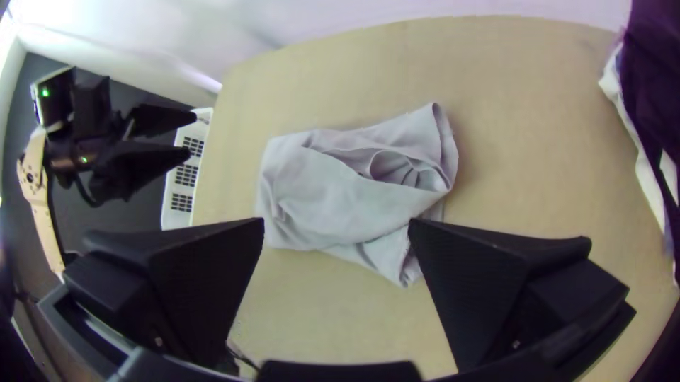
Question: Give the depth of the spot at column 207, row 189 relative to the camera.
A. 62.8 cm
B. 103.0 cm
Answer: A. 62.8 cm

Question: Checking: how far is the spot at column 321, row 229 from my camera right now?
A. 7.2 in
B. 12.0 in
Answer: B. 12.0 in

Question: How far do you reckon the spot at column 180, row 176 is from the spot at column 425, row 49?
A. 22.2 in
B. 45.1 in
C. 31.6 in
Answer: B. 45.1 in

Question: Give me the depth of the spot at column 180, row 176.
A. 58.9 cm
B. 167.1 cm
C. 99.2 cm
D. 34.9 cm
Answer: C. 99.2 cm

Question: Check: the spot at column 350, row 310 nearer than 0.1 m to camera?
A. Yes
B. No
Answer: B. No

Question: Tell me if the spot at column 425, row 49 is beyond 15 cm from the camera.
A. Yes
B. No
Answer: A. Yes

